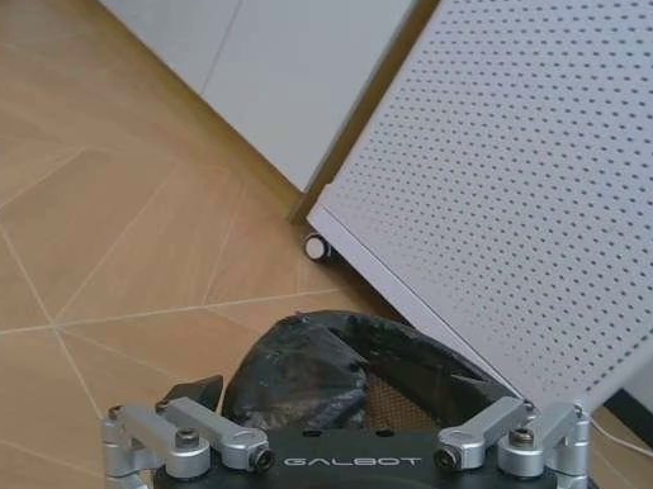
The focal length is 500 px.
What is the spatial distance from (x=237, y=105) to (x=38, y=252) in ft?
2.06

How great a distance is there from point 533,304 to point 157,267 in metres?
0.53

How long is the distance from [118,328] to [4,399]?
15.3 centimetres

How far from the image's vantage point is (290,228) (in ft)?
3.37

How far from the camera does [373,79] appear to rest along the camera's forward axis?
905 millimetres

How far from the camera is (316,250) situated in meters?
0.95

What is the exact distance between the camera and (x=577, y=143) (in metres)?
0.68

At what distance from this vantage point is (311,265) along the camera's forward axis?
3.099ft

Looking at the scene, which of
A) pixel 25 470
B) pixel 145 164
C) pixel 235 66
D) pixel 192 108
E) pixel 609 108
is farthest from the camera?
pixel 192 108

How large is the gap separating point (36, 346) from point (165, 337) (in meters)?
0.14

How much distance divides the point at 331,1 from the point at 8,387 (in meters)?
0.83

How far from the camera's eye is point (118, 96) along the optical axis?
1.12m

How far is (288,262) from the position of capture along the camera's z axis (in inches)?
35.66

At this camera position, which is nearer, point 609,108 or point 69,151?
point 609,108

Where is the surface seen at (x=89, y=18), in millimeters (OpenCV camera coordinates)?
(-703, -670, 1479)

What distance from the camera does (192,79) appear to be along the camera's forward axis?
1.20 meters

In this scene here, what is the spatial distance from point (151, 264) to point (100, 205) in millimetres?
138

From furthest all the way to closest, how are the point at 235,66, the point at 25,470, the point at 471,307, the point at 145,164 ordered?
the point at 235,66 > the point at 145,164 > the point at 471,307 > the point at 25,470

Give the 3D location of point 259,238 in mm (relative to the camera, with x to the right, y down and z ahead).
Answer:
(-125, -10, 921)

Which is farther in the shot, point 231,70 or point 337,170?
point 231,70

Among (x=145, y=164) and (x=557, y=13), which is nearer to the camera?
(x=557, y=13)

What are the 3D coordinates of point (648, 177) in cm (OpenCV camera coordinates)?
(39.9, -8.2, 63.0)

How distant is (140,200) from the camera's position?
0.81m
